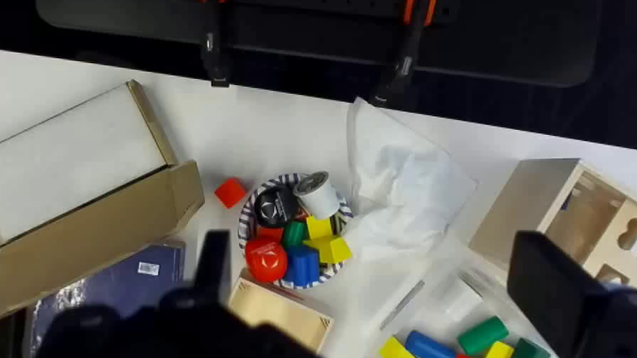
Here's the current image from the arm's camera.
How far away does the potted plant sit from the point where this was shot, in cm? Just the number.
Potted plant not visible
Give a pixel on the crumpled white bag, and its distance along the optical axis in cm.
(401, 182), 69.0 centimetres
